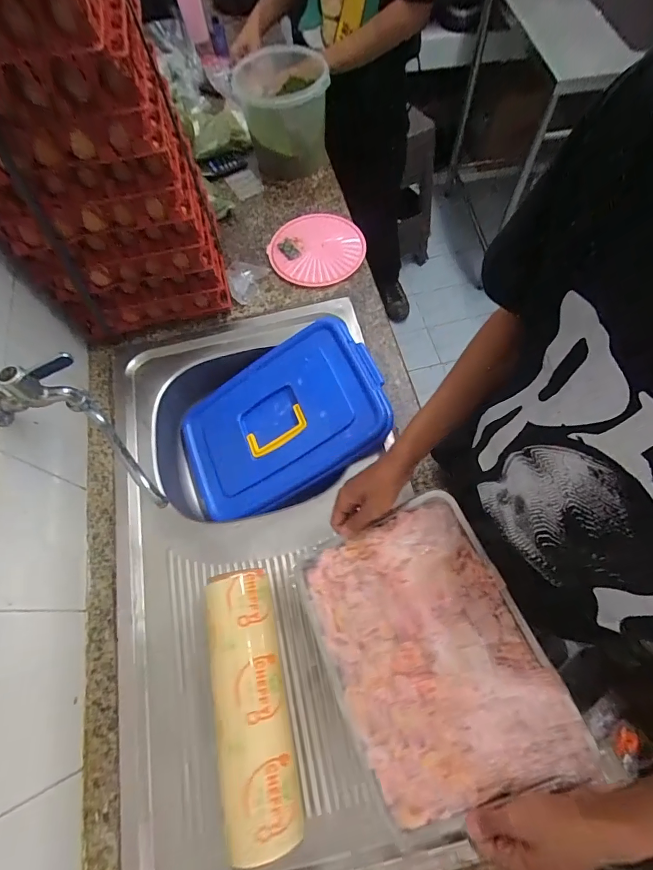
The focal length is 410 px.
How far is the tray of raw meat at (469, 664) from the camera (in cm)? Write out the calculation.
Endpoints: (417, 497), (544, 788)
Actual span ~ 36.8 cm
Span in pixels = sqrt((544 - 417)**2 + (788 - 497)**2) = 318 px
Depth = focal length * actual span / span in pixels = 410 * 36.8 / 318 = 47.4 cm
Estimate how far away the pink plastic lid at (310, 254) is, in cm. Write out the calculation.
Endpoints: (266, 250), (366, 250)
Actual span ~ 22.0 cm
Span in pixels = 366 - 266 = 100 px
Depth = focal length * actual span / span in pixels = 410 * 22.0 / 100 = 90.2 cm
